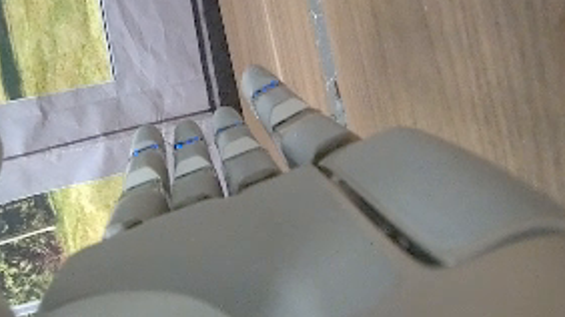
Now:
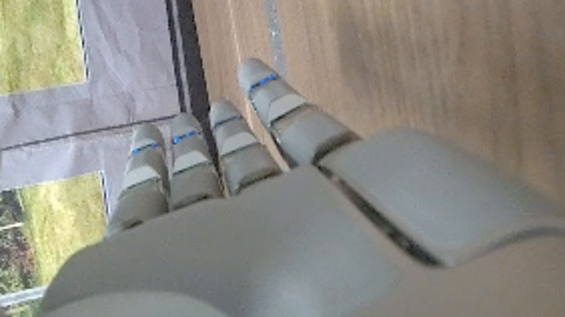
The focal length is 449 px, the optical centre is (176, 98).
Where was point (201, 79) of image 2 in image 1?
[230, 72]
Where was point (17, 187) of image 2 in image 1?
[47, 190]
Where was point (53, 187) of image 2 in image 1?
[84, 189]
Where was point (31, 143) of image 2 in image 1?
[60, 145]
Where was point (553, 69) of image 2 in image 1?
out of view
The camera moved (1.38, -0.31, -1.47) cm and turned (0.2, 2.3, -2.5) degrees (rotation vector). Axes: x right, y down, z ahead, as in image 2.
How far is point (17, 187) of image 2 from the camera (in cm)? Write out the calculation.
In image 1: (47, 190)
Lens distortion: small, but non-square pixels can throw off triangulation
Depth ≈ 51.6 cm
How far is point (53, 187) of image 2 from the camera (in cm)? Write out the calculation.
In image 1: (84, 189)
Lens distortion: small, but non-square pixels can throw off triangulation
Depth ≈ 52.4 cm
